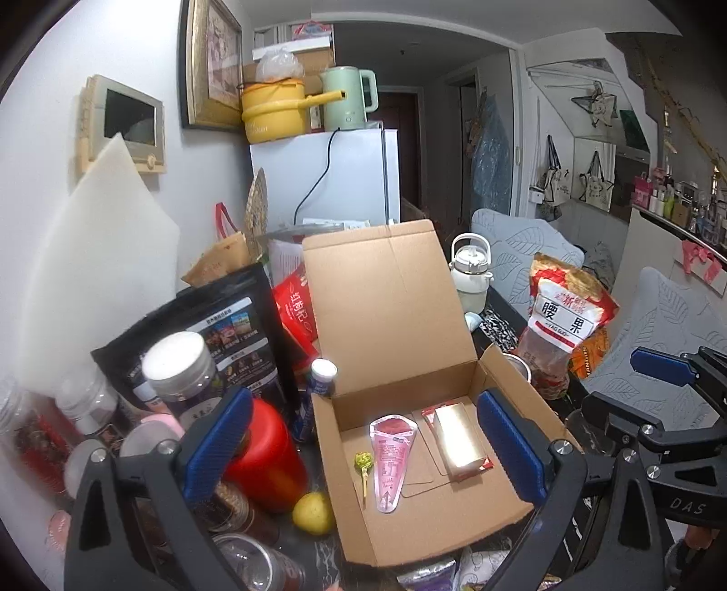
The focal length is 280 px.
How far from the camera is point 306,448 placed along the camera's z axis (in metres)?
0.382

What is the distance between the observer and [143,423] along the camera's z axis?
0.154 metres

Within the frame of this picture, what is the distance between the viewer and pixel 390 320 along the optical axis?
0.409 meters

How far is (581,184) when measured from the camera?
163.4 centimetres

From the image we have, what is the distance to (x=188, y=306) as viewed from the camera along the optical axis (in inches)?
10.20

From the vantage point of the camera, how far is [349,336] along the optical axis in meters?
0.395

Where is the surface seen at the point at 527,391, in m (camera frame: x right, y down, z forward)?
(0.218, 0.111, 0.310)

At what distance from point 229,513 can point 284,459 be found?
0.089 metres

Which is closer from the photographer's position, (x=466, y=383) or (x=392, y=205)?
(x=466, y=383)

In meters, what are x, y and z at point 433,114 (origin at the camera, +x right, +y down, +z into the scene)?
(0.906, -2.451, 2.847)

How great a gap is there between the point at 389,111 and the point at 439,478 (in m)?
3.969

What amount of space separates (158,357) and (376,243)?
1.185 feet

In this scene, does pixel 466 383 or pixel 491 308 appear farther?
pixel 491 308

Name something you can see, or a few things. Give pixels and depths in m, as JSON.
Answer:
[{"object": "green lollipop", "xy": [362, 462], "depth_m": 0.344}, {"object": "black pouch", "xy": [227, 328], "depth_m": 0.293}, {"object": "red canister", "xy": [266, 455], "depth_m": 0.236}, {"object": "gold packet", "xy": [457, 439], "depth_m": 0.332}, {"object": "open cardboard box", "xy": [505, 382], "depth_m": 0.349}, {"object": "lemon", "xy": [314, 514], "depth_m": 0.257}]

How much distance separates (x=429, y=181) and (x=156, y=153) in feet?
11.851

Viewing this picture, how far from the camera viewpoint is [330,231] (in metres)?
0.519

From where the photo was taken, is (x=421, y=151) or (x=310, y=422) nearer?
(x=310, y=422)

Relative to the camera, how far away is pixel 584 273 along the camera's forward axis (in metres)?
0.330
